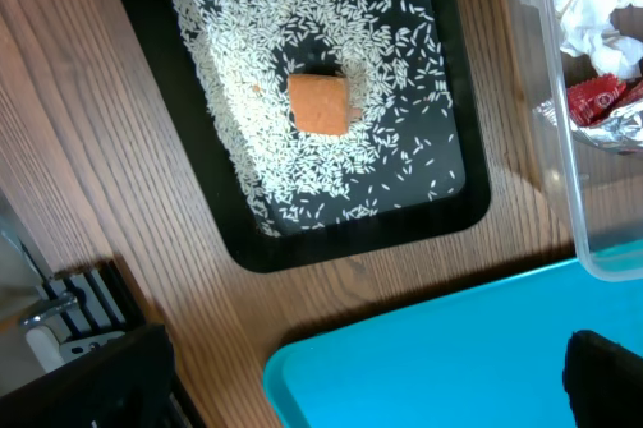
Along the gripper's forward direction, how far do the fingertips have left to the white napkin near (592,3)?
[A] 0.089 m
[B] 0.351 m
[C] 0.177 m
C
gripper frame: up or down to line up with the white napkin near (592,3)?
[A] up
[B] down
A
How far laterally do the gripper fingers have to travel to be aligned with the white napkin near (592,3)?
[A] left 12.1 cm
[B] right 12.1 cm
B
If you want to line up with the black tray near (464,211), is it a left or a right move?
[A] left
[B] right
B
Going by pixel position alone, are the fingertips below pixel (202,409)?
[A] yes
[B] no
B
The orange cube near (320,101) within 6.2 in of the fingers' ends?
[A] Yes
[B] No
B
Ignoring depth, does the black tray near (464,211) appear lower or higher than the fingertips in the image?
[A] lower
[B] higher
B
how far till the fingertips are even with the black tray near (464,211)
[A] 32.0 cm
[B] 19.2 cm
B
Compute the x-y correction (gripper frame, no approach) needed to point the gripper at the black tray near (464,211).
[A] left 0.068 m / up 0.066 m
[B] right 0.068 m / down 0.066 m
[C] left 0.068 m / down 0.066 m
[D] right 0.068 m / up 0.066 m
B
